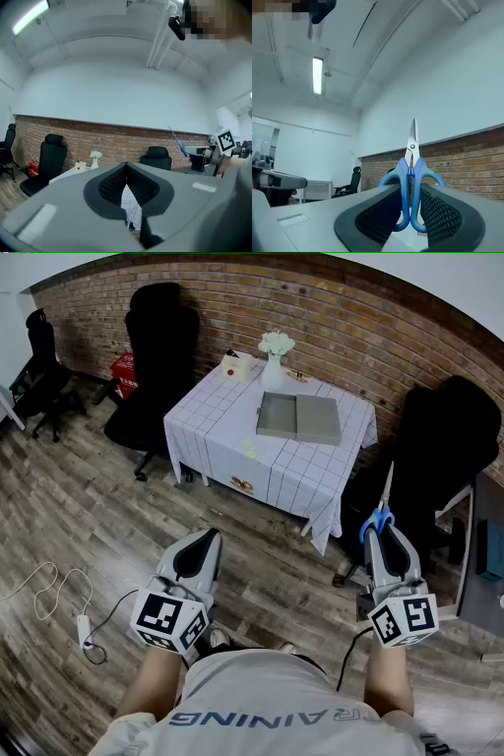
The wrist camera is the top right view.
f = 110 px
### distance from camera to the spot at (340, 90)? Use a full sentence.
The spot at (340, 90) is at a depth of 3.327 m.

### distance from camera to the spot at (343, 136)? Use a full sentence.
The spot at (343, 136) is at a depth of 3.734 m.

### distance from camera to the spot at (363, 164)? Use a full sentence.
The spot at (363, 164) is at a depth of 3.280 m.

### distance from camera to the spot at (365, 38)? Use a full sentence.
The spot at (365, 38) is at a depth of 1.811 m.

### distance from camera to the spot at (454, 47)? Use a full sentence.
The spot at (454, 47) is at a depth of 0.866 m.

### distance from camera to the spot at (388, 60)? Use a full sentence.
The spot at (388, 60) is at a depth of 2.062 m.

